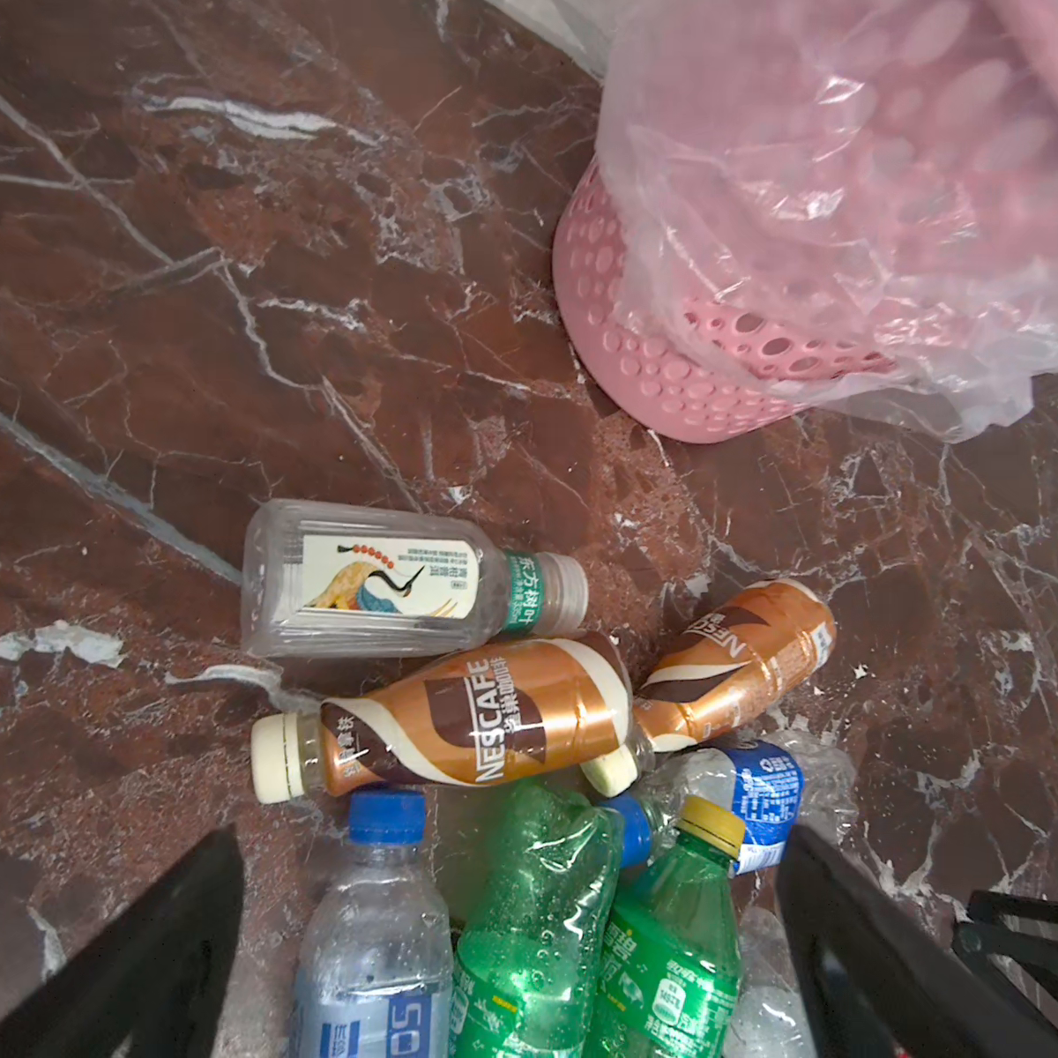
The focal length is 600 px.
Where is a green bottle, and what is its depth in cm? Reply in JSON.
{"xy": [526, 964], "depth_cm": 23.7}
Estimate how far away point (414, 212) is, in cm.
36.7
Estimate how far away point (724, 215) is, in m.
0.232
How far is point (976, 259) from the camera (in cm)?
20.7
